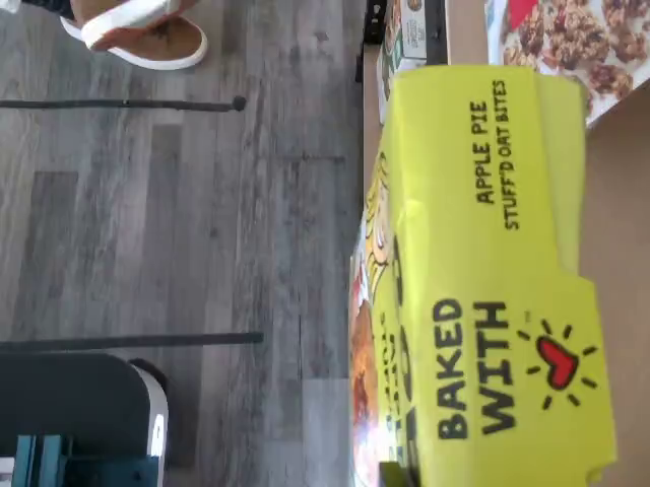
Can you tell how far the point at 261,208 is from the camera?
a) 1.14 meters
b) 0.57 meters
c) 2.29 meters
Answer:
a
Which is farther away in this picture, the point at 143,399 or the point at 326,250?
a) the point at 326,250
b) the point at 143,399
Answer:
a
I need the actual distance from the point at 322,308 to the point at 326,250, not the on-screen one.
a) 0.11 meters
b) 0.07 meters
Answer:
a
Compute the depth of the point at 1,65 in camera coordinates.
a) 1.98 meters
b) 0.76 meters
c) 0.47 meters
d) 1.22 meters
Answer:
d
